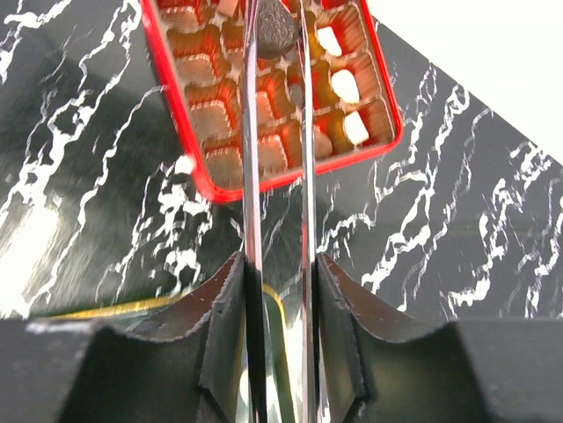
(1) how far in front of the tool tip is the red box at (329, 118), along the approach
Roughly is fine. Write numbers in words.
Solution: Seven inches
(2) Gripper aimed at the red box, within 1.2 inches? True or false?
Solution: False
